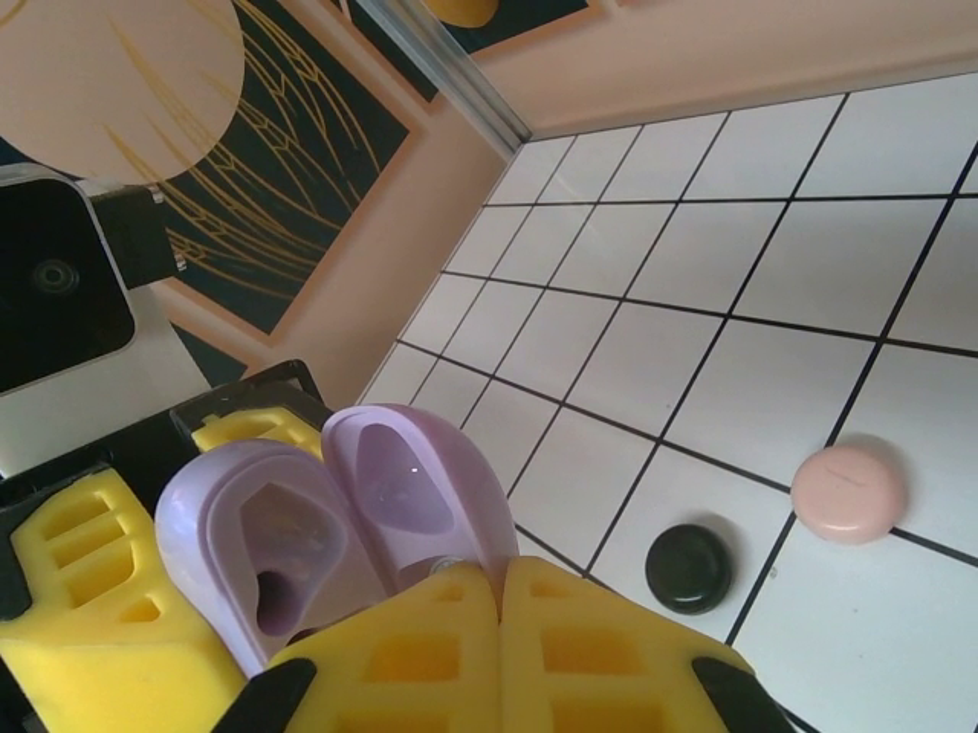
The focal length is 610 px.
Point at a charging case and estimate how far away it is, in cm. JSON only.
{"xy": [329, 519], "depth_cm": 8.8}
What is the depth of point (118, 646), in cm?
8.3
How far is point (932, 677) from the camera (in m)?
0.251
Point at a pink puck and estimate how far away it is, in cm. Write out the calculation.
Position in the image: (848, 492)
Endpoints: (836, 445), (864, 542)
Apparent size = √((864 - 836)² + (542 - 445)²) = 101 px
True size ≈ 4.8 cm
Depth = focal length × true size / apparent size = 610 × 4.8 / 101 = 29.0 cm
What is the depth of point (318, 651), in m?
0.065
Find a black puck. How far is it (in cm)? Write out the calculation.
Position in the image: (688, 568)
Endpoints: (645, 569), (735, 569)
Apparent size = 735 - 645 = 90 px
True size ≈ 4.8 cm
Depth = focal length × true size / apparent size = 610 × 4.8 / 90 = 32.5 cm
